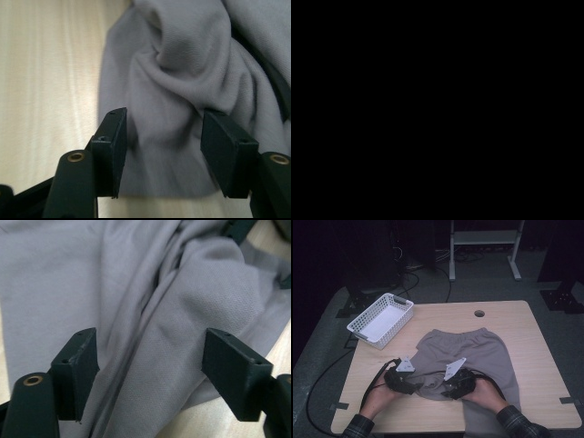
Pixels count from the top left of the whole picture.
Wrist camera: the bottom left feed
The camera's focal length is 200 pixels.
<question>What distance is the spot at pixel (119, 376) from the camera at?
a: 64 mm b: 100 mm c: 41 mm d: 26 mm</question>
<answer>b</answer>
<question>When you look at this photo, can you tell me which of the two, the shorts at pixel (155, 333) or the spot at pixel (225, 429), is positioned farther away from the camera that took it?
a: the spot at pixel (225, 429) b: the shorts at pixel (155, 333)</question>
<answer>a</answer>
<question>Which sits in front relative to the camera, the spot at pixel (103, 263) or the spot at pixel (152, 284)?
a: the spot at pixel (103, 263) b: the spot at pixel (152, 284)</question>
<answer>b</answer>
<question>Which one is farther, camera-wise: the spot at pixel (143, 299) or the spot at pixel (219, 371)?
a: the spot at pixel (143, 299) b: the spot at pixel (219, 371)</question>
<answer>a</answer>
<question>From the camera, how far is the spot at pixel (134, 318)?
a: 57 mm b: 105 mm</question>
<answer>b</answer>
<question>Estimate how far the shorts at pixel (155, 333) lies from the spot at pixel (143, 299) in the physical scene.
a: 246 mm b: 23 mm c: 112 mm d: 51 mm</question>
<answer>b</answer>
